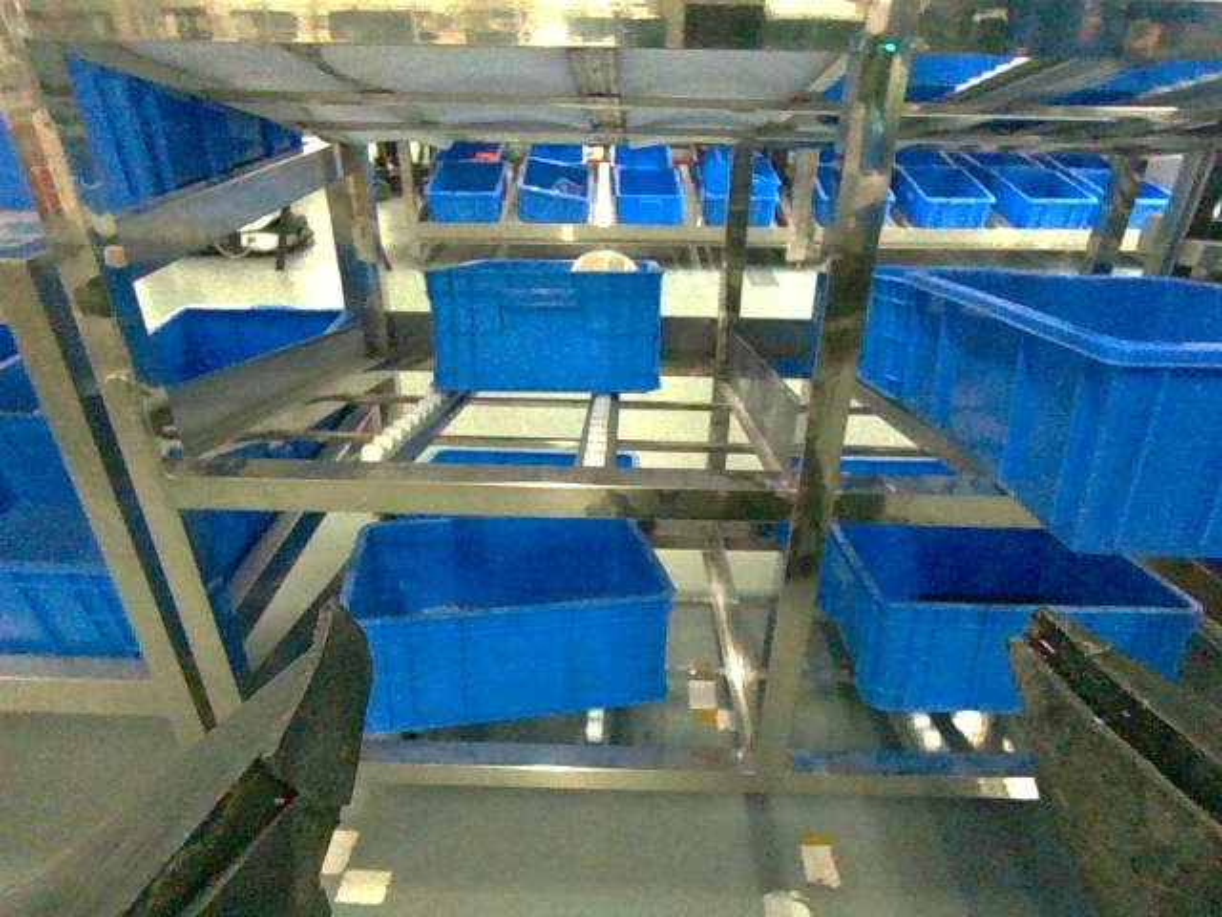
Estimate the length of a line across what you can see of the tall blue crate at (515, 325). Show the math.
Actual size ~ 29.5 cm
Opposite edges: (434, 325), (659, 325)
Size in the image = 659 - 434 = 225 px
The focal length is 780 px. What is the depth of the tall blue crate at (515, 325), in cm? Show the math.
Distance = focal length * actual size / size in the image = 780 * 29.5 / 225 = 102.3 cm
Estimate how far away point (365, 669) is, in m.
0.100
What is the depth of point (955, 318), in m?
0.869
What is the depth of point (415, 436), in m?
0.915
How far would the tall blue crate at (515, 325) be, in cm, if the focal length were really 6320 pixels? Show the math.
Distance = focal length * actual size / size in the image = 6320 * 29.5 / 225 = 828.6 cm
